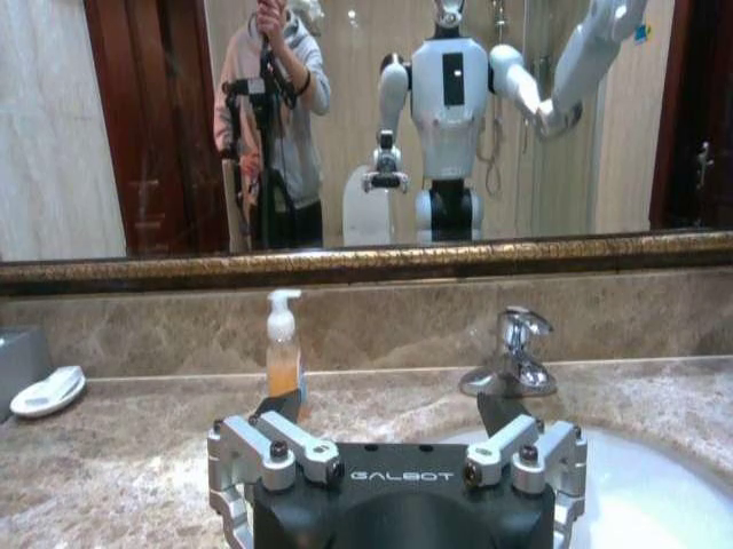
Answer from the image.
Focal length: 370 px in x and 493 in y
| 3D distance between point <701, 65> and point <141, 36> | 1.89 m |
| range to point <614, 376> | 0.46 m |
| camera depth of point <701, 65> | 1.16 m |
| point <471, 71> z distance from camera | 0.97 m |
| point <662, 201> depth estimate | 1.27 m |
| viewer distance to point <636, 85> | 1.42 m |
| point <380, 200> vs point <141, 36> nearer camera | point <141, 36> |
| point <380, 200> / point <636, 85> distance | 1.08 m |
